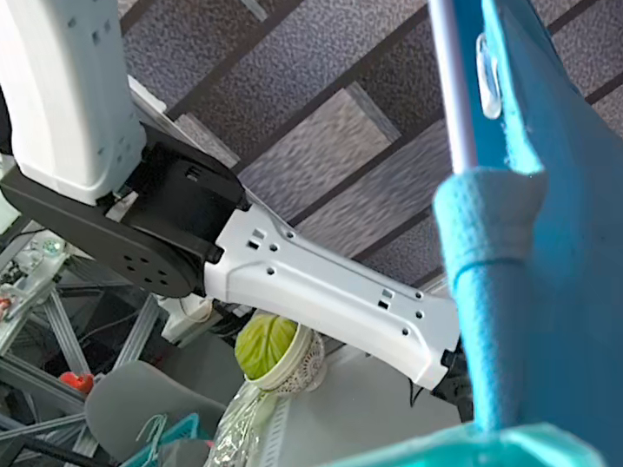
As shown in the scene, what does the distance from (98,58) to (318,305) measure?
0.194 m

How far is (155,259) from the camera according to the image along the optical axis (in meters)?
0.460

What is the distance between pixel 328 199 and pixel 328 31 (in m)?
0.201

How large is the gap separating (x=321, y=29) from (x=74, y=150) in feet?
1.124

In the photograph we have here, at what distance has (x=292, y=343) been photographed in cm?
86.5

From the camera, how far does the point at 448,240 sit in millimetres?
83

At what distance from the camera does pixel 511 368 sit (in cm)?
7.3

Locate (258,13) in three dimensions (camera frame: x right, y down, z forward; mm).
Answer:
(-42, -207, 694)

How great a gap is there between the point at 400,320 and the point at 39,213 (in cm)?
24.4

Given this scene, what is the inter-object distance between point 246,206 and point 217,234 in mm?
32

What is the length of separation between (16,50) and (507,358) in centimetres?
36.0

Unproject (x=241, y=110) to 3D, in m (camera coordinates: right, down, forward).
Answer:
(-0.068, -0.127, 0.762)

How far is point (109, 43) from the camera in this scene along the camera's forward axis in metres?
0.386

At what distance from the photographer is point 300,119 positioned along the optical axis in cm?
75.3

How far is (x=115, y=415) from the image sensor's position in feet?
4.543

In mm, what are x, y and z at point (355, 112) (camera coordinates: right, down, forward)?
(59, -131, 735)

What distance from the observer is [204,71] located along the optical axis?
0.743m

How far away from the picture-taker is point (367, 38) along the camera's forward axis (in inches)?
26.84
